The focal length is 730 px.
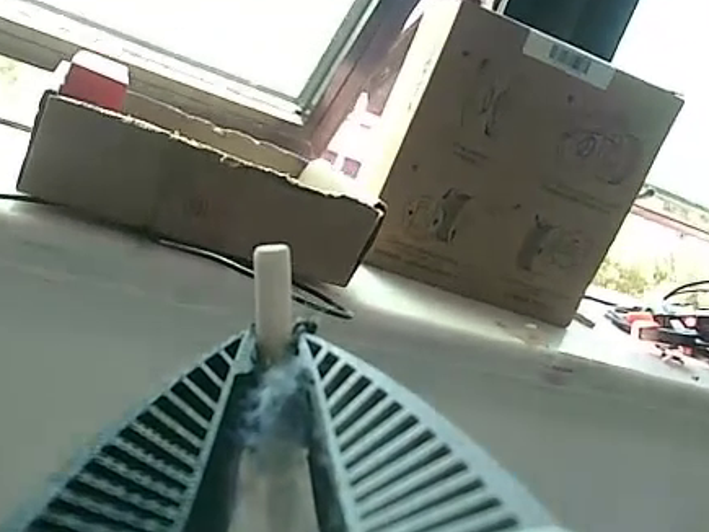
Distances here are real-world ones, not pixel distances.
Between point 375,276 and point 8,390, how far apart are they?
23.8cm

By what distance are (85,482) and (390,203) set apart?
430 millimetres

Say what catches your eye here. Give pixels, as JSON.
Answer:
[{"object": "chopstick", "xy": [271, 283]}]

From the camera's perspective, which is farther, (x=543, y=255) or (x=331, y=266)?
(x=543, y=255)

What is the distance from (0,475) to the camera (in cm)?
41.8

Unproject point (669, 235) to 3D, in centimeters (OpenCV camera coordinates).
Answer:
(58.8, -5.8, 142.6)

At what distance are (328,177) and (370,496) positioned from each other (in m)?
0.386

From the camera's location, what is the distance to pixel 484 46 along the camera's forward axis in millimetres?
489

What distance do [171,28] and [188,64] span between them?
45 millimetres

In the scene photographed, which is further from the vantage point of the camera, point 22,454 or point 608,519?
point 608,519

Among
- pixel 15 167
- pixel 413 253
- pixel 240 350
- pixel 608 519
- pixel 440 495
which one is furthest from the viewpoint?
pixel 608 519

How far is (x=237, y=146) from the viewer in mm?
499

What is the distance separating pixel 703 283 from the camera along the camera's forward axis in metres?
0.805

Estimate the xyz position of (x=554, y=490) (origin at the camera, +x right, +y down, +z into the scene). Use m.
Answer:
(0.157, 0.176, 0.600)

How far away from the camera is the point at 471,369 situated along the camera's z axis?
0.501 metres

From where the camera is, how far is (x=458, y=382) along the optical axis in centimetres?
50.9

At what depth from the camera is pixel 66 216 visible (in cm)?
35.8

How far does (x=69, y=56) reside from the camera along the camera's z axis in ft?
2.242
